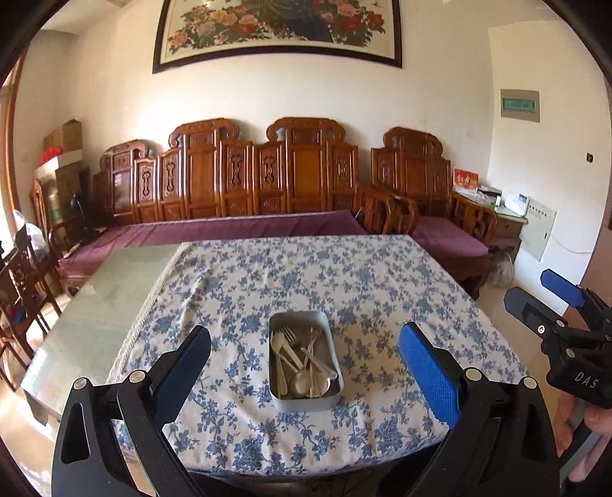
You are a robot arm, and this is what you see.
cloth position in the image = (344, 275)
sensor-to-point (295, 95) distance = 129 centimetres.
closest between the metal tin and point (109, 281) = The metal tin.
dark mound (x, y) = Not visible.
